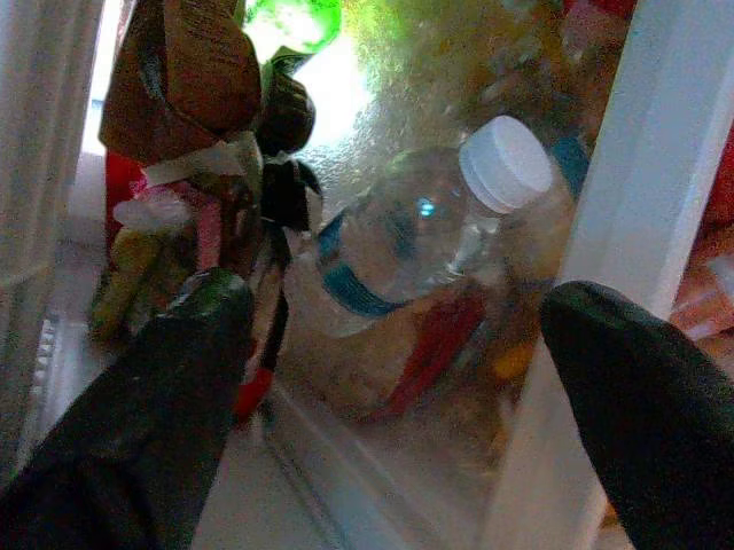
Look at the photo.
Q1. Which is the far one, pixel (373, 513) or pixel (171, 313)?
A1. pixel (373, 513)

Q2. Distance of pixel (692, 511) from the lens? [metres]
A2. 0.062 m

Q3. Distance, pixel (171, 313) to pixel (373, 513)? [metres]
A3. 0.197 m

